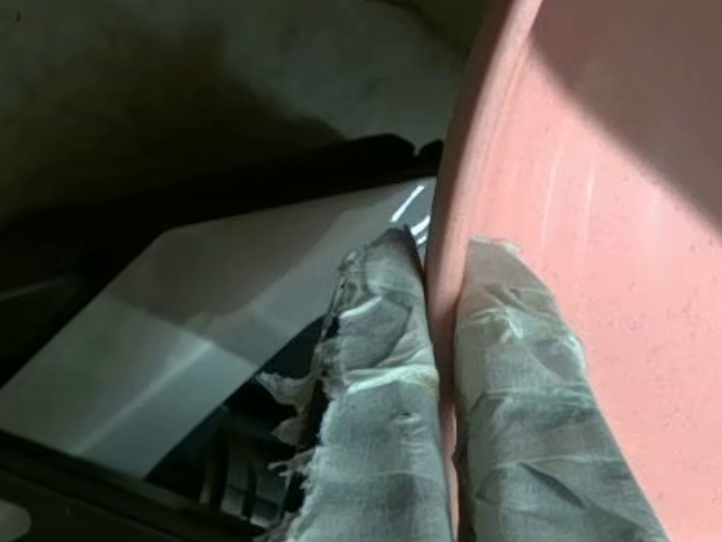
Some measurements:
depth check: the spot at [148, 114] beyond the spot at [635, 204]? Yes.
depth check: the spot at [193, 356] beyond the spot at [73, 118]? No.
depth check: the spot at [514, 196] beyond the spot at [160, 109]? No.
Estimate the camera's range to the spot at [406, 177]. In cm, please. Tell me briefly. Roughly 52 centimetres.
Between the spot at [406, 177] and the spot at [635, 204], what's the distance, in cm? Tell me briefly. I get 35 centimetres.
